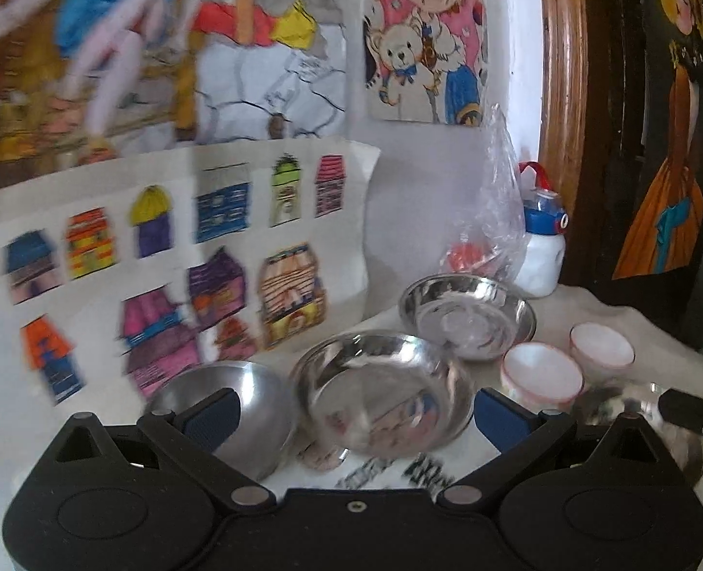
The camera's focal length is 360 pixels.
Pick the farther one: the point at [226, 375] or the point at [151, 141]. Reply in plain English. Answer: The point at [226, 375].
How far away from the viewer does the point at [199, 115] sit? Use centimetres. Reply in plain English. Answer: The depth is 24.7 cm.
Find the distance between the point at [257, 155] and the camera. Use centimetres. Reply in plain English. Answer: Its depth is about 29.4 cm.
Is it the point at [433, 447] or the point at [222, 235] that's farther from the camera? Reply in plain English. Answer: It's the point at [222, 235].
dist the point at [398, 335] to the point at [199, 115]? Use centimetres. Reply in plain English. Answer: Roughly 28.1 cm in a straight line.
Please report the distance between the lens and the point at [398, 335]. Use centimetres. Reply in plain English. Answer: Its depth is about 37.3 cm.
